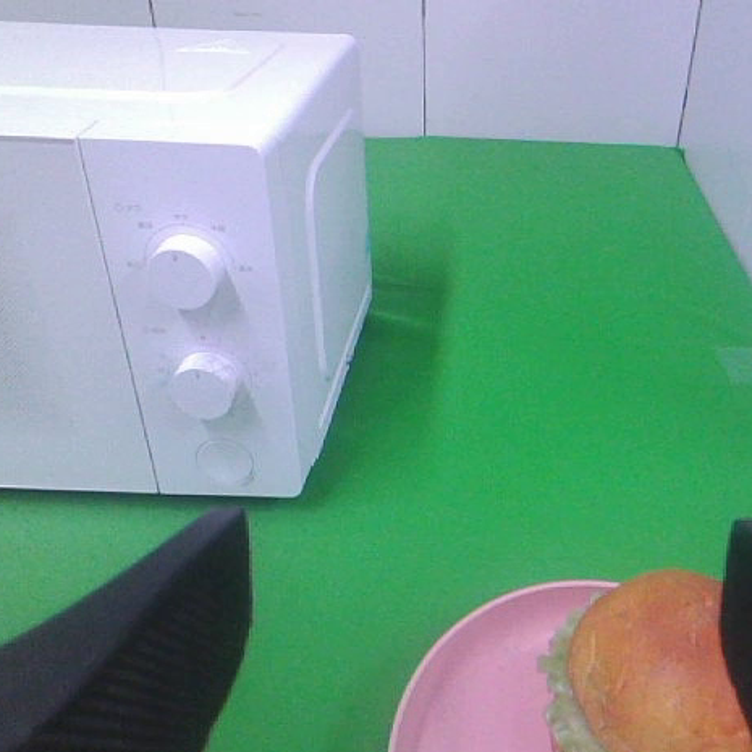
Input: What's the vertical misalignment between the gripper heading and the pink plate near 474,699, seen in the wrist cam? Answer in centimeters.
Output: down 23.4
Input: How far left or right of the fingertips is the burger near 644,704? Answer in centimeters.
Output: right 5.8
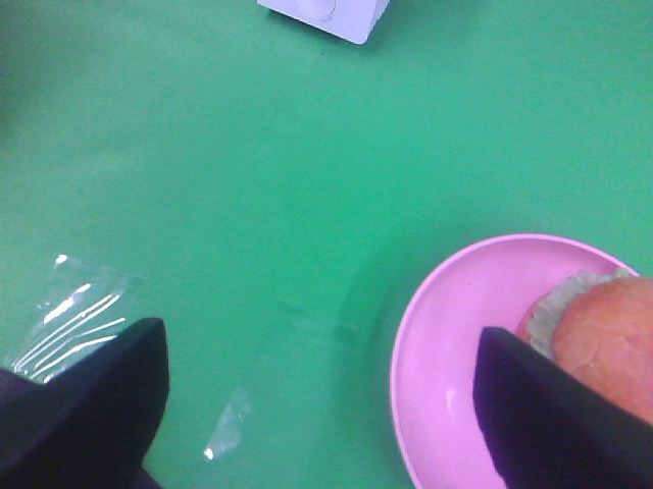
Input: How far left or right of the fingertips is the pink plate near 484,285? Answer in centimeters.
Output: right 11.3
